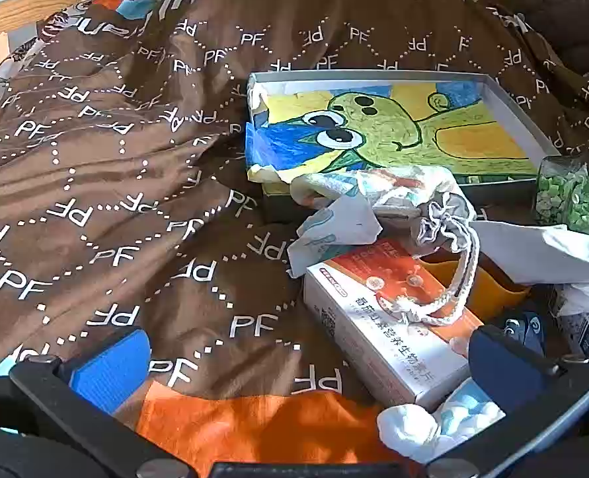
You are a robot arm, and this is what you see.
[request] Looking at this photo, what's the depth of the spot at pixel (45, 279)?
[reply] 29.3 centimetres
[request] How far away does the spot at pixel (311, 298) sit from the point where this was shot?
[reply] 35.2 centimetres
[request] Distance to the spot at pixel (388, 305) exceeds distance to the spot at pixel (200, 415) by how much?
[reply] 5.4 centimetres
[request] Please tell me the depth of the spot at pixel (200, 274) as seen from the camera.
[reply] 37.3 centimetres
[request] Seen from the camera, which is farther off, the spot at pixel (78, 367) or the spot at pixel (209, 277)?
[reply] the spot at pixel (209, 277)
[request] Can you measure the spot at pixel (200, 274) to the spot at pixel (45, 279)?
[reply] 12.1 centimetres
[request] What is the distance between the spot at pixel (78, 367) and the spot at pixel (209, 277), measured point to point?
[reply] 27.2 centimetres
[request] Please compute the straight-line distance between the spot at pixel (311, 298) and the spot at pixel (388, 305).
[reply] 5.7 centimetres
